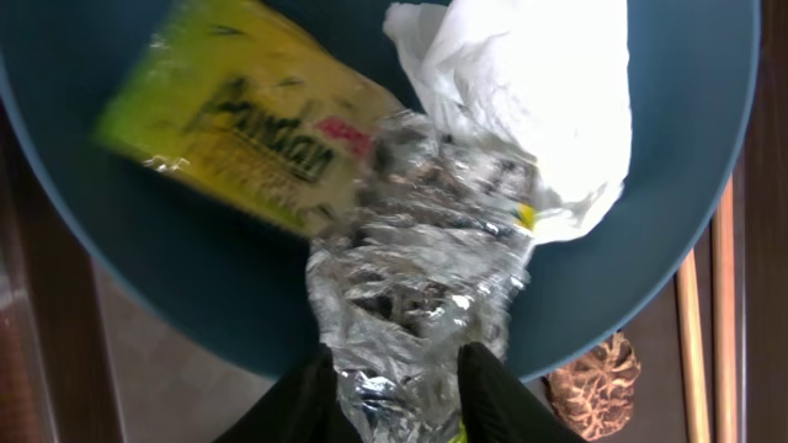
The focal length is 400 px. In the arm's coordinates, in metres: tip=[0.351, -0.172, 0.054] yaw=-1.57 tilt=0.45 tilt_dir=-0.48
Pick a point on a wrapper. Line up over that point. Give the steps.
Wrapper: at (416, 266)
Going straight down, the gripper lands at: (392, 363)
Gap right in the picture ≈ 0.008 m
Gap up in the picture ≈ 0.022 m
Picture right, in the arm's axes = (cos(yaw), sin(yaw)) = (cos(-1.57), sin(-1.57)) = (0.001, -1.000)
Picture up, in the arm's axes = (-sin(yaw), cos(yaw)) = (1.000, 0.001)
Move = gap right * picture right + gap up * picture up = 0.008 * (0.001, -1.000) + 0.022 * (1.000, 0.001) = (0.022, -0.008) m
Goal = tip + move = (0.351, -0.172) + (0.022, -0.008) = (0.373, -0.180) m
Length of the move = sqrt(0.022^2 + (-0.008)^2) = 0.023 m
Lined up before moving (within 0.02 m)? 0.023 >= 0.02, so no
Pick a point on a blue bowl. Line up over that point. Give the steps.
Blue bowl: at (206, 266)
Going straight down, the gripper lands at: (392, 363)
Gap right in the picture ≈ -0.048 m
Gap up in the picture ≈ 0.020 m
Picture right, in the arm's axes = (cos(yaw), sin(yaw)) = (cos(-1.57), sin(-1.57)) = (0.001, -1.000)
Picture up, in the arm's axes = (-sin(yaw), cos(yaw)) = (1.000, 0.001)
Move = gap right * picture right + gap up * picture up = -0.048 * (0.001, -1.000) + 0.020 * (1.000, 0.001) = (0.020, 0.048) m
Goal = tip + move = (0.351, -0.172) + (0.020, 0.048) = (0.371, -0.124) m
Length of the move = sqrt(0.020^2 + 0.048^2) = 0.052 m
Lined up before moving (within 0.02 m)? 0.052 >= 0.02, so no
